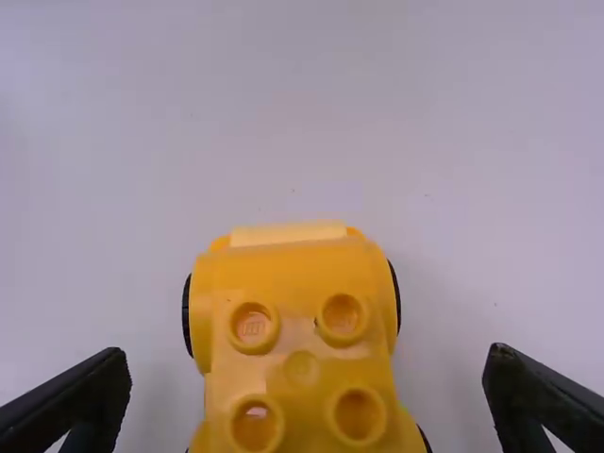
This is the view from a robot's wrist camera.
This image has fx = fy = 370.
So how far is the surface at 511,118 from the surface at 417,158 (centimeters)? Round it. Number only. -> 5
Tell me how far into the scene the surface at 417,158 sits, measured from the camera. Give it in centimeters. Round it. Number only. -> 16
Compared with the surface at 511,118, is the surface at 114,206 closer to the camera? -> Yes
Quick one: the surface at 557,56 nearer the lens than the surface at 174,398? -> No
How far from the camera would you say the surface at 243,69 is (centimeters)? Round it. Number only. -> 18
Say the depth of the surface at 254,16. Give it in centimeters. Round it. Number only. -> 20
